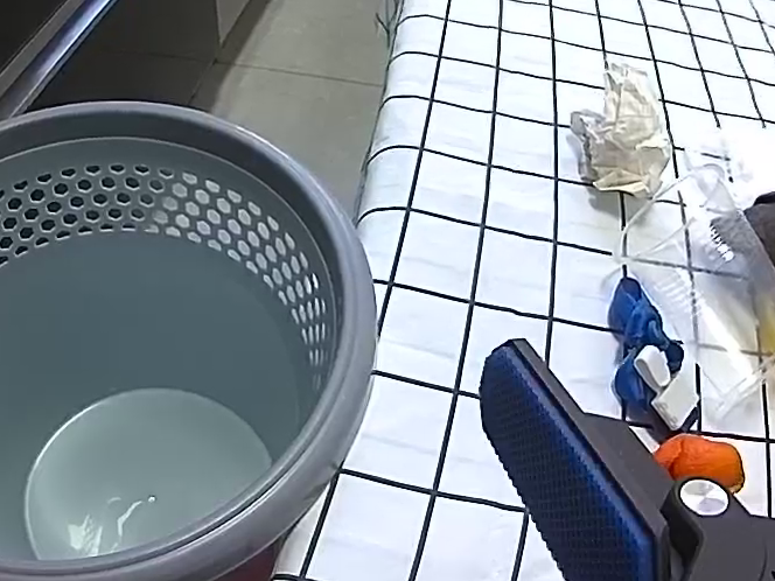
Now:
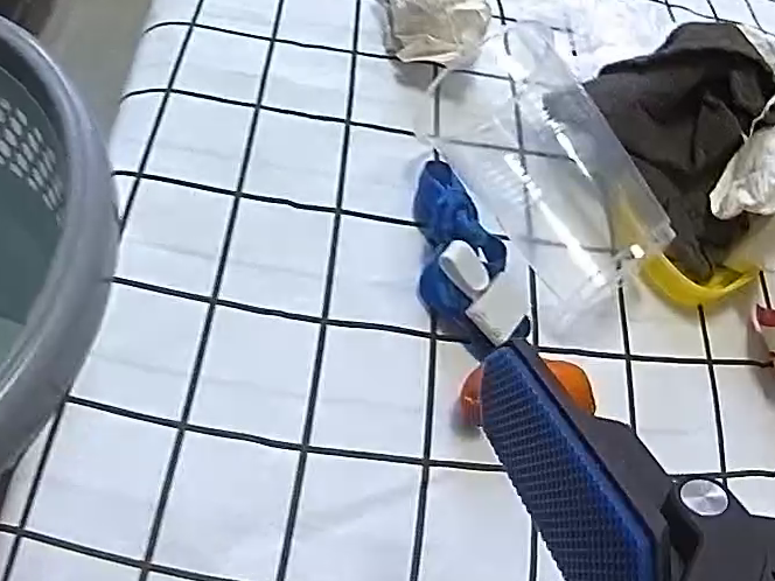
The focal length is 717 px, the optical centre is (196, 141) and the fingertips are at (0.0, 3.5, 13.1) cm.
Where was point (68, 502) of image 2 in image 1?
[341, 555]
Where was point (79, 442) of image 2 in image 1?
[351, 507]
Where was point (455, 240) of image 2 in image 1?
[647, 346]
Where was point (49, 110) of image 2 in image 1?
[316, 225]
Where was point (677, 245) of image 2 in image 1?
out of view
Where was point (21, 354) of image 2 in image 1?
[313, 434]
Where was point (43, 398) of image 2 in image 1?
[323, 471]
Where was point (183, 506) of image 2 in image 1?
[434, 558]
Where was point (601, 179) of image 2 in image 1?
[754, 293]
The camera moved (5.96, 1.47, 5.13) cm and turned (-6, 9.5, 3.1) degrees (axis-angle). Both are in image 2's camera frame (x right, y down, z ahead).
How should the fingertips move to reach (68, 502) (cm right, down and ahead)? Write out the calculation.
In image 1: (341, 555)
Lens distortion: too large to triangulate
Estimated depth ≈ 19.4 cm
Right of the camera ≈ -3.9 cm
Down from the camera ≈ 10.9 cm
From the fingertips = (right, down, depth) - fingertips = (-3.9, 10.9, 19.4) - (0.0, 3.5, 13.1) = (-3.9, 7.4, 6.3) cm
Between the fingers? no
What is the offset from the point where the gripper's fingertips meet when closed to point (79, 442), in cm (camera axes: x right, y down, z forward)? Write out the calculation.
In image 1: (351, 507)
Lens distortion: too large to triangulate
Estimated depth ≈ 20.7 cm
Right of the camera ≈ -3.6 cm
Down from the camera ≈ 9.4 cm
From the fingertips = (right, down, depth) - fingertips = (-3.6, 9.4, 20.7) - (0.0, 3.5, 13.1) = (-3.6, 5.9, 7.6) cm
Between the fingers? no
